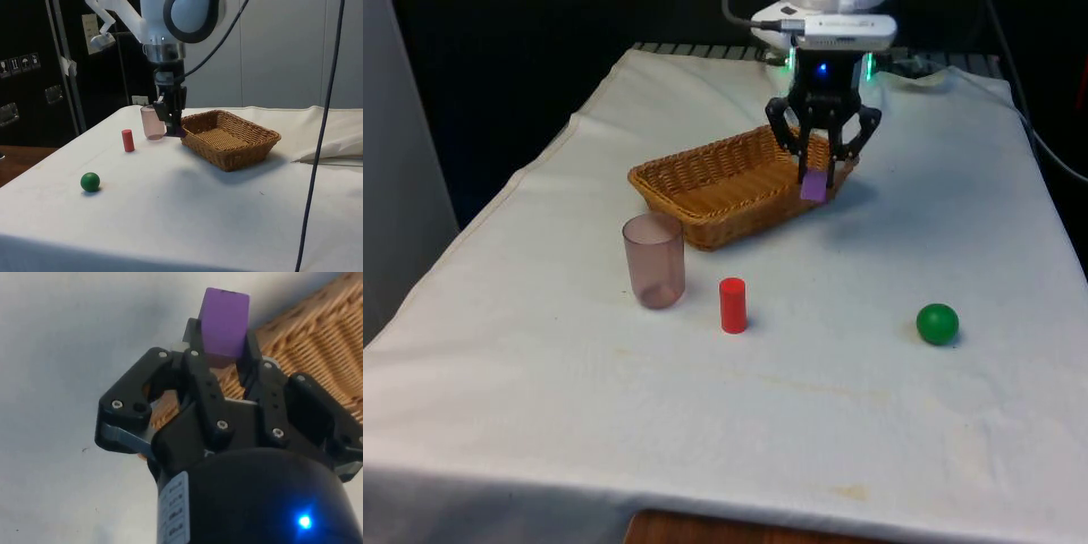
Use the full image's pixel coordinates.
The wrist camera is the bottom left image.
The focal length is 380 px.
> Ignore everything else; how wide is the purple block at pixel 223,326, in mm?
26
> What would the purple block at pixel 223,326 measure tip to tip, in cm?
4.0
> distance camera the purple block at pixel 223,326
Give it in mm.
221
